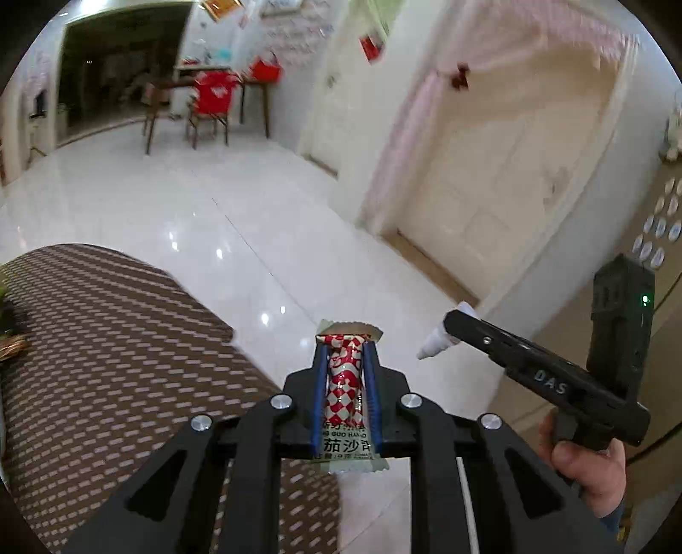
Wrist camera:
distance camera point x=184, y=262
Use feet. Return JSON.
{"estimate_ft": 3.6}

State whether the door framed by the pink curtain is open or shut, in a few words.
It is shut.

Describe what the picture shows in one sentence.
A black gripper holds a small red-and-white checked packet above a shiny white floor beside a brown patterned surface, with a hand holding a black device on the right and doors and a table in the background.

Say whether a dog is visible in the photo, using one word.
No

